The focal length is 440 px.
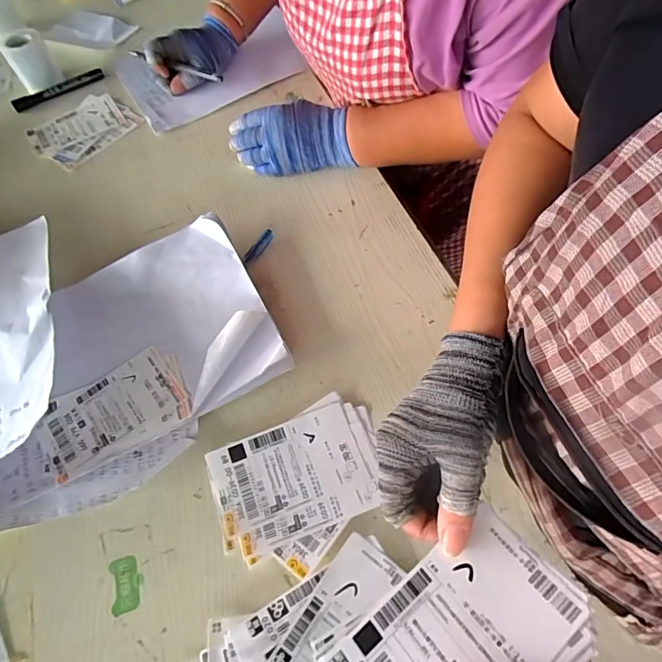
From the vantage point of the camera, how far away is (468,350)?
0.923ft

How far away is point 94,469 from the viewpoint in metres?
0.386

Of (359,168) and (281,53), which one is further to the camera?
(281,53)

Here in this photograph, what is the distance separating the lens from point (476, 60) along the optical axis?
0.406 m

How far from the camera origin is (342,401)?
1.351 ft

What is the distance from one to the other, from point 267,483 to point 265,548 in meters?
0.051

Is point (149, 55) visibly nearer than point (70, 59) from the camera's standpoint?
Yes

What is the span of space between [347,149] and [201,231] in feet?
0.666

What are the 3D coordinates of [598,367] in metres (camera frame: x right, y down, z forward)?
(0.131, 0.018, 0.213)

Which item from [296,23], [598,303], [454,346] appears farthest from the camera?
[296,23]

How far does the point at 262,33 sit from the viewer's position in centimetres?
65.9

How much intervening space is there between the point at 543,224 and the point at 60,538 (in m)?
0.429

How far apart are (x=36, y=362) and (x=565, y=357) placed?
419 mm

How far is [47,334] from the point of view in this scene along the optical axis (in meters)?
0.408

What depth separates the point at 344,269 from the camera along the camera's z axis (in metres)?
0.490

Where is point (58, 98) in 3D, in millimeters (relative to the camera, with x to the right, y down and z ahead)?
(-388, -331, 621)

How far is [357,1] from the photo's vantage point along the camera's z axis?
418 millimetres

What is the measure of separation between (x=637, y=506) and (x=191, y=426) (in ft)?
1.104

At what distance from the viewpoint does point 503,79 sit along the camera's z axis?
16.00 inches

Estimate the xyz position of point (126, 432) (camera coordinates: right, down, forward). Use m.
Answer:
(-0.186, 0.093, 0.397)

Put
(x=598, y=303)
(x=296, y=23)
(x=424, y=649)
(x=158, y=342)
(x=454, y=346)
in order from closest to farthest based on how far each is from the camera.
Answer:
(x=598, y=303)
(x=424, y=649)
(x=454, y=346)
(x=158, y=342)
(x=296, y=23)

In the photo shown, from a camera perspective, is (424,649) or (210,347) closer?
(424,649)
